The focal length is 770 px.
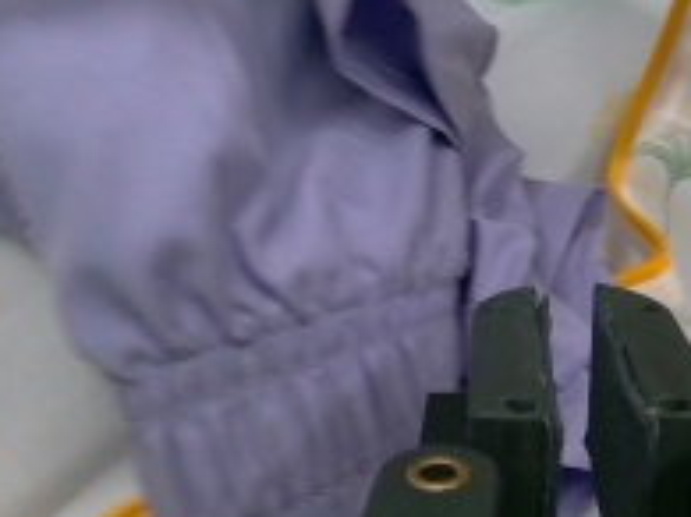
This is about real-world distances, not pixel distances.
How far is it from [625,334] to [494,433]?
23 mm

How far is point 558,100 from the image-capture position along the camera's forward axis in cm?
25.7

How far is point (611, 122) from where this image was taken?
0.813 feet

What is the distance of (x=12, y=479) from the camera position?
0.566 feet

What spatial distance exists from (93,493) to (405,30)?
0.115 meters

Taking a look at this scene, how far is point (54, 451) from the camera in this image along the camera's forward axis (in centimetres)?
17.7

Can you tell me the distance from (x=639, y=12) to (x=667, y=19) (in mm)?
26

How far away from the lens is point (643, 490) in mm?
70

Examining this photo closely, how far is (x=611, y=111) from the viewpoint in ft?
0.824

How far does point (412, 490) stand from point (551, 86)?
22.3 cm

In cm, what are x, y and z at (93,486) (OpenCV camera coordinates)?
(-5.2, 4.8, 17.0)

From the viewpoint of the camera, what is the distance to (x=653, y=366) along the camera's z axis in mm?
78

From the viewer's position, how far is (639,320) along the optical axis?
0.089m

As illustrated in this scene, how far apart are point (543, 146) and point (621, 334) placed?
0.163m

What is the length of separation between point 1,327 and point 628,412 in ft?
0.551

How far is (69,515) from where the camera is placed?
0.166 meters

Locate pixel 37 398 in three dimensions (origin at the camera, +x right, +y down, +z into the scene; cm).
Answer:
(-6.8, 3.2, 18.7)

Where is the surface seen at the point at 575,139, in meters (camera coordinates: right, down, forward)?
(0.074, -0.039, 0.242)
